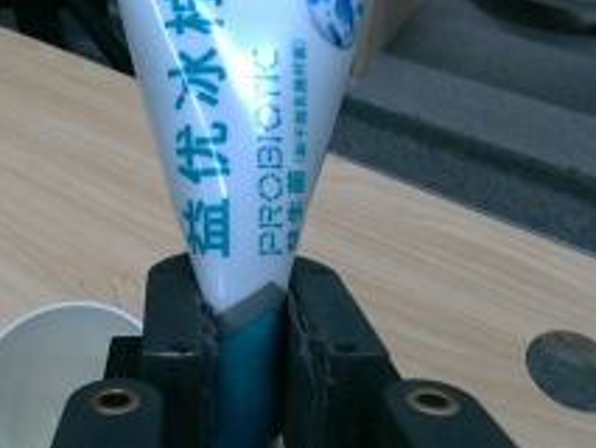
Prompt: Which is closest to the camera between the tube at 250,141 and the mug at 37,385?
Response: tube

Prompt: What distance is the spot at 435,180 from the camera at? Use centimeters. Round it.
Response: 134

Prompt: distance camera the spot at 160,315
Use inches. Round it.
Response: 3

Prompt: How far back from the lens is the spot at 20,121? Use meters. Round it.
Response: 0.46

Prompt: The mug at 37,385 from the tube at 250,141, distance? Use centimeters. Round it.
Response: 21

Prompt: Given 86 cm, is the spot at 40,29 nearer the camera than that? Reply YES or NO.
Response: NO

